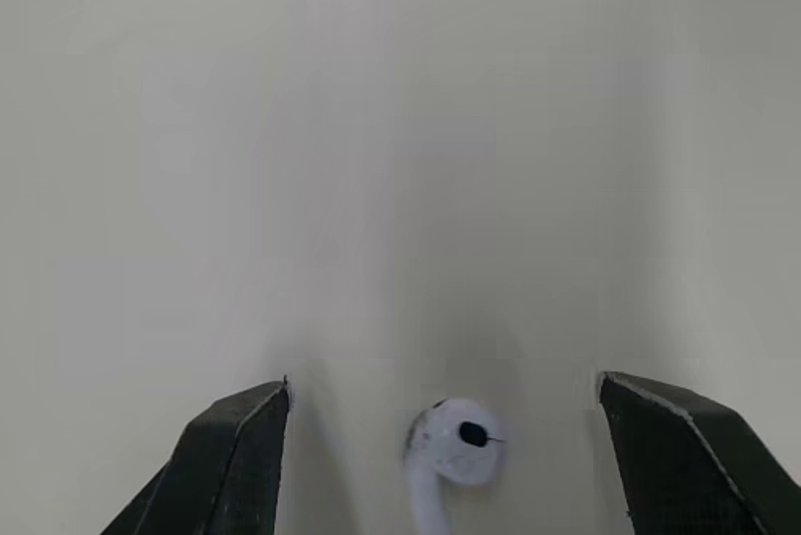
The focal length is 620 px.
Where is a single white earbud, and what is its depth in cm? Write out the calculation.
Pixel: (446, 450)
Opposite edges: (412, 514), (481, 405)
Size in the image = √((481 - 412)² + (514 - 405)²) = 129 px
Real size ≈ 2.2 cm
Distance = focal length × real size / size in the image = 620 × 2.2 / 129 = 10.6 cm
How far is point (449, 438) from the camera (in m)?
0.104
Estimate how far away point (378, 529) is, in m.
0.109
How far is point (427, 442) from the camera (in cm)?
10.4
